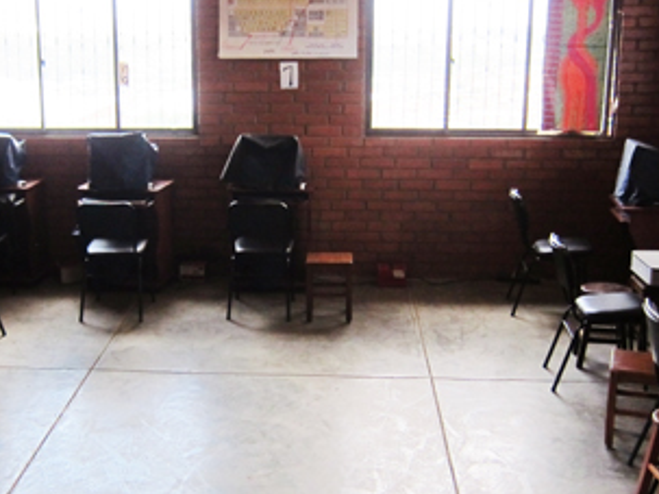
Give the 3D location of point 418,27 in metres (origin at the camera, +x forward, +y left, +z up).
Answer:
(7.93, -0.65, 1.62)

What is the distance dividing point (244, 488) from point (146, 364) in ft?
5.74

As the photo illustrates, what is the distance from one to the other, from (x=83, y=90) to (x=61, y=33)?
452 millimetres

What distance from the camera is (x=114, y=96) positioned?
8.03 meters

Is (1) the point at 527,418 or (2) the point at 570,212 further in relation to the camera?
(2) the point at 570,212

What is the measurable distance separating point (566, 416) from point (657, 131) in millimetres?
3147

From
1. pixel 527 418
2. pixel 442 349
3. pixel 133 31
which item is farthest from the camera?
pixel 133 31

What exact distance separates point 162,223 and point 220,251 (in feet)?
2.32

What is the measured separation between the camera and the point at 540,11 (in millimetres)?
7877

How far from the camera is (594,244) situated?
8.16 meters

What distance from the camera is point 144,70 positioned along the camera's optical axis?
800cm

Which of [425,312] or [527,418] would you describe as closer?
[527,418]

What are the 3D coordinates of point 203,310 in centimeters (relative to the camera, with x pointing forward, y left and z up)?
(738, 89, -45)

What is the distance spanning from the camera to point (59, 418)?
5444 mm

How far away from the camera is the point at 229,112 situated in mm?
7984

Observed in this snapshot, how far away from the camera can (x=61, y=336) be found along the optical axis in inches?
266

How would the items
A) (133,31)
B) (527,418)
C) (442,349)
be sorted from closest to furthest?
(527,418), (442,349), (133,31)

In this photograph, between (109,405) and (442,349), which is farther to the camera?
(442,349)

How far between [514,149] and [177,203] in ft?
8.45

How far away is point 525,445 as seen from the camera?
527 centimetres

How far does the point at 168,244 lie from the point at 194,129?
91 centimetres

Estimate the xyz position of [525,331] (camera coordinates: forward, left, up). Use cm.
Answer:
(703, -127, -56)

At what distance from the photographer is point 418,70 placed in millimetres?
8004
